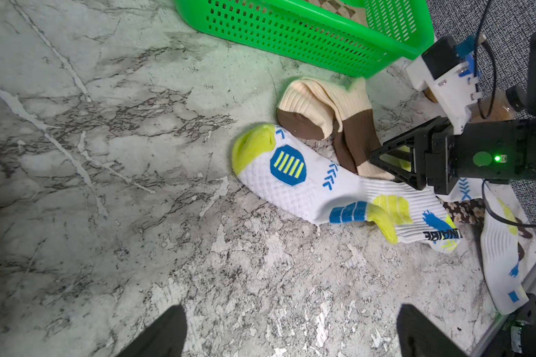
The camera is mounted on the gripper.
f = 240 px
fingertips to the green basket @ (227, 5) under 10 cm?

no

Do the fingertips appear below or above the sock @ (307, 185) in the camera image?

below

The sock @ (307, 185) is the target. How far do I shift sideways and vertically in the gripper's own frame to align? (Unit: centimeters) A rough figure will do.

2 right, 4 down

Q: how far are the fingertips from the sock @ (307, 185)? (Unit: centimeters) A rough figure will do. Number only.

19

